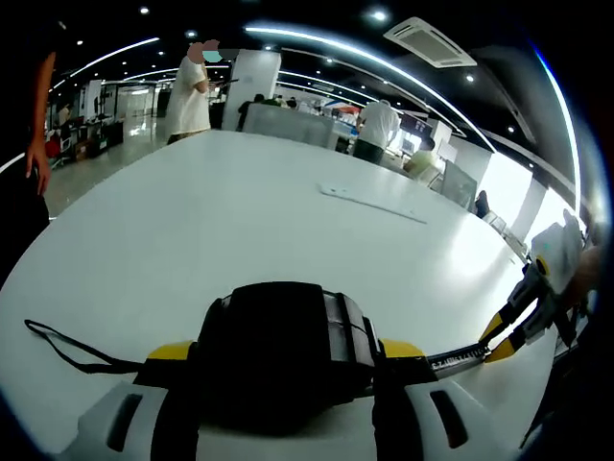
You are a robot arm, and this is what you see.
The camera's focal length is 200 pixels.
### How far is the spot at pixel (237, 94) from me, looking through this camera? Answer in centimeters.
about 315.2 centimeters

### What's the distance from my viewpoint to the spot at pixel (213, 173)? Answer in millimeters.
about 431 millimeters

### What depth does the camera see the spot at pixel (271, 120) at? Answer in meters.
about 0.886 meters

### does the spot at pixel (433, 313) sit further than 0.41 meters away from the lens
no

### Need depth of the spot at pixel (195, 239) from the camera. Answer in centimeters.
about 23.7 centimeters

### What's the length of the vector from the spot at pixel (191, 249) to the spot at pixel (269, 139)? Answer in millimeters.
about 891 millimeters

